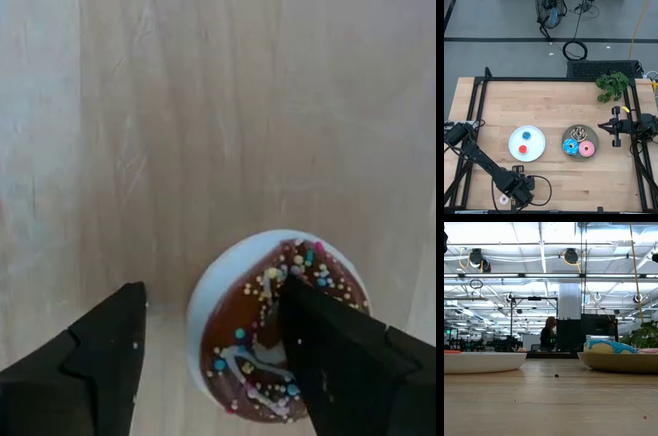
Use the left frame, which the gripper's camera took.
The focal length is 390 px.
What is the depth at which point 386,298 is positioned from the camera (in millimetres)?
118

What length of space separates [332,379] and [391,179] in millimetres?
56

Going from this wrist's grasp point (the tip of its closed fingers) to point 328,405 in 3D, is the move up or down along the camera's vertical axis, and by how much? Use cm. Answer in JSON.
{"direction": "down", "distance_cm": 1.7}

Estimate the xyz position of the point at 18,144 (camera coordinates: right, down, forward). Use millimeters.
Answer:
(-49, -18, 91)

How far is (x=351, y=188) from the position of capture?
107 mm

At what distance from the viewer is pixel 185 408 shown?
4.60 inches

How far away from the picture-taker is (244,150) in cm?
10.1

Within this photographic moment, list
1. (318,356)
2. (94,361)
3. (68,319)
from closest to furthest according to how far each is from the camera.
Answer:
(94,361), (318,356), (68,319)

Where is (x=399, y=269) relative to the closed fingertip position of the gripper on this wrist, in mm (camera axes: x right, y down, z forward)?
(53, -6, 6)

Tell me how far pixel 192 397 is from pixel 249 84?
90 mm

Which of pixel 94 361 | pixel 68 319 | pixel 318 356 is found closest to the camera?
pixel 94 361

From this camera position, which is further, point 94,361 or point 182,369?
point 182,369

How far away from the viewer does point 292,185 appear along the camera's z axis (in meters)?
0.105

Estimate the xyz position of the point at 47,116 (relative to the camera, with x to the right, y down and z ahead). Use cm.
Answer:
(-4.1, -2.5, 9.1)

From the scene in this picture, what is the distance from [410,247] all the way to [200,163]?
6.3cm

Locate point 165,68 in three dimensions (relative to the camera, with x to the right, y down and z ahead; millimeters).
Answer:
(-13, -36, 93)

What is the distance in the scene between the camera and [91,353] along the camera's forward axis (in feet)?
0.206

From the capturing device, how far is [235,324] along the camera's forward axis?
0.313 feet

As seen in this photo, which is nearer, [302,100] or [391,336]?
[391,336]

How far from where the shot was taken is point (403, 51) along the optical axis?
10.1cm

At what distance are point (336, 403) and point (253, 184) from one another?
5.3 cm

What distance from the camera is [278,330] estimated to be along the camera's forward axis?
0.324 ft

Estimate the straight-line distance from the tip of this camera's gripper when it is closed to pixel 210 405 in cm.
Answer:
3.7

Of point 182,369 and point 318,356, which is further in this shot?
point 182,369

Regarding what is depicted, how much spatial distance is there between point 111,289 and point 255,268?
0.128 ft

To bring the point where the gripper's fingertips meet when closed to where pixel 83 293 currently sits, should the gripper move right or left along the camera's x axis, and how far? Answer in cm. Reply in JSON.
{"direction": "left", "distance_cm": 3.4}
